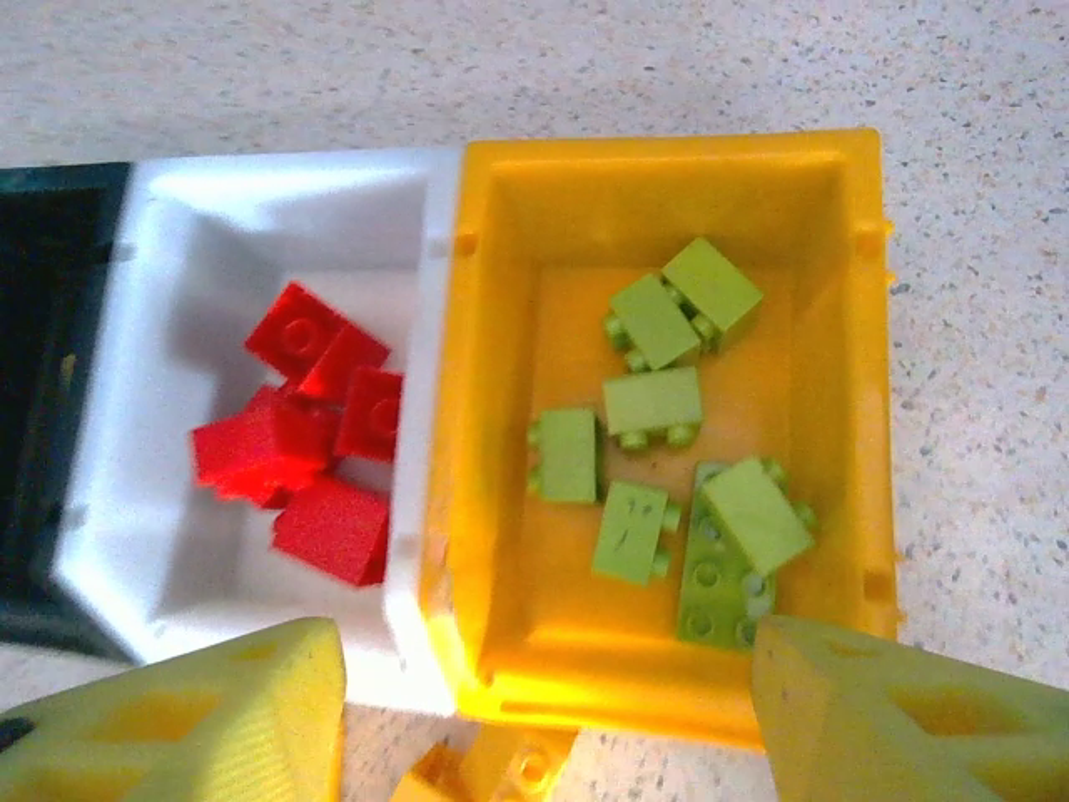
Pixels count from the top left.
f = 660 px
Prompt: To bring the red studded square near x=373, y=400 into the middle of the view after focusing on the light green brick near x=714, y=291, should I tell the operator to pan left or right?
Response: left

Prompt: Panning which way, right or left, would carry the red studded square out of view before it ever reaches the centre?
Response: right

